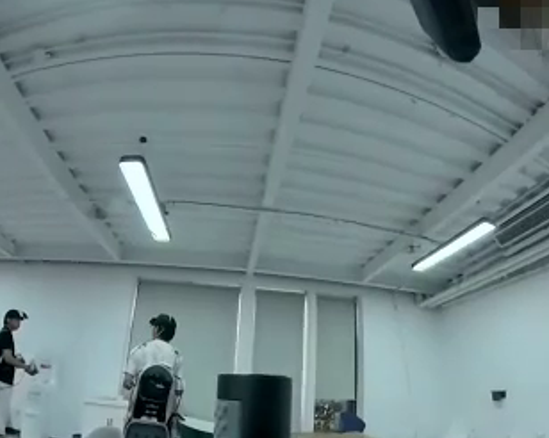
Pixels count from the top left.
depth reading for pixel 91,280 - 12 feet
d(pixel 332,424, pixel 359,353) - 4 feet
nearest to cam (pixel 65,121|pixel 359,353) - Pixel 65,121
